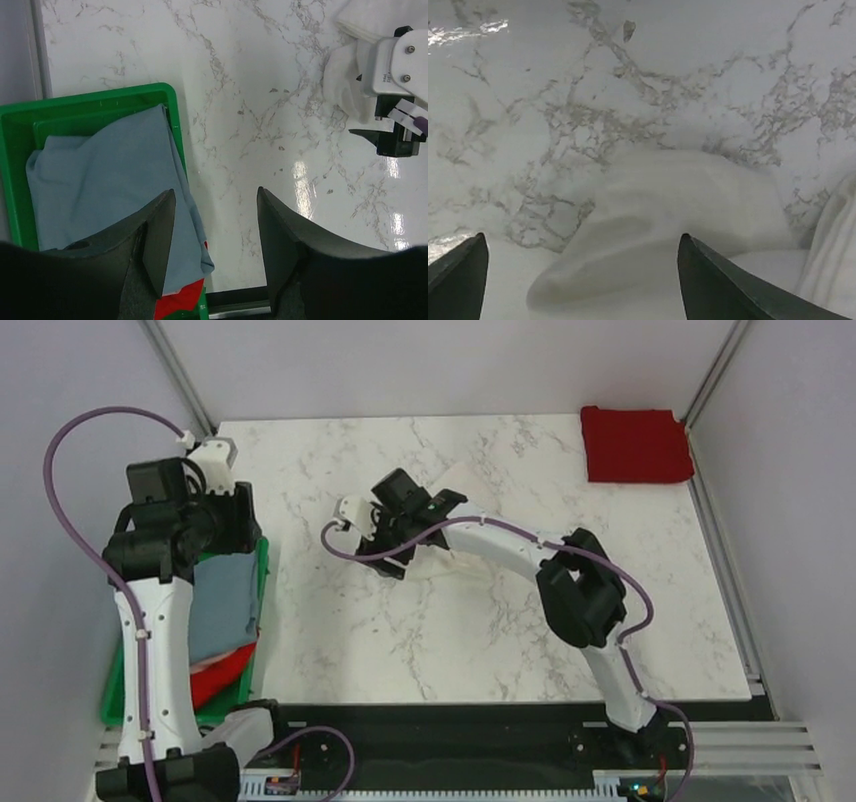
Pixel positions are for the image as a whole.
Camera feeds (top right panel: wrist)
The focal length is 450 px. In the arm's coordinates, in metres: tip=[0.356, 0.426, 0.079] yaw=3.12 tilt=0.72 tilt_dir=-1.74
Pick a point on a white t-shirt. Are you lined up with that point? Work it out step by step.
White t-shirt: at (657, 254)
Spot straight below the gripper: (565, 210)
Offset right in the picture ~ 0.040 m
Offset up in the picture ~ -0.018 m
Picture right, in the arm's axes = (cos(yaw), sin(yaw)) = (cos(3.12), sin(3.12)) = (-1.000, 0.022)
Picture up, in the arm's axes = (-sin(yaw), cos(yaw)) = (-0.022, -1.000)
Move = offset right * picture right + offset up * picture up = 0.040 * (-1.000, 0.022) + (-0.018) * (-0.022, -1.000) = (-0.040, 0.019) m
Target = tip + move = (0.356, 0.426) + (-0.040, 0.019) = (0.316, 0.445) m
Distance to move = sqrt((-0.040)**2 + 0.019**2) = 0.044 m
Lined up (within 0.02 m)? 0.044 >= 0.02, so no
